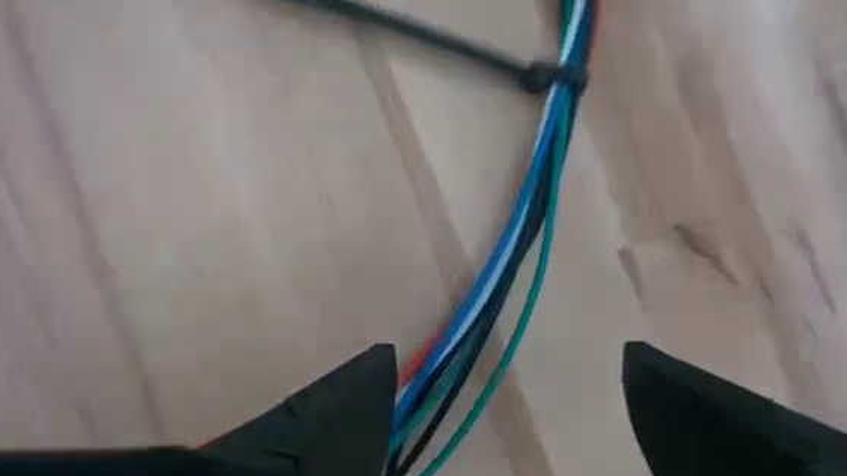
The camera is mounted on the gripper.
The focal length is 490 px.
Distance from the fingertips to the thin black plastic ziptie at (537, 74): three inches.
